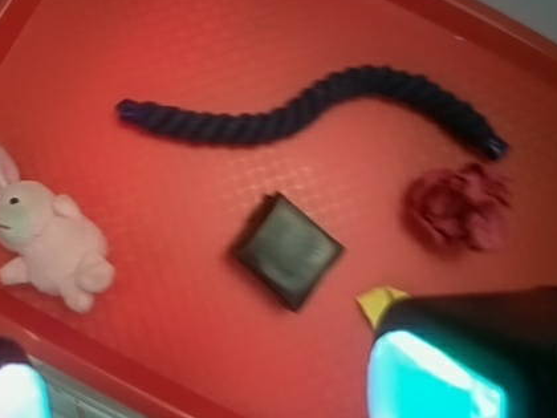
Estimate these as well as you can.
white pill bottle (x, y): white pill bottle not found
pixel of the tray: (207, 25)
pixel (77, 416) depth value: 20.4 cm
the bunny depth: 18.6 cm
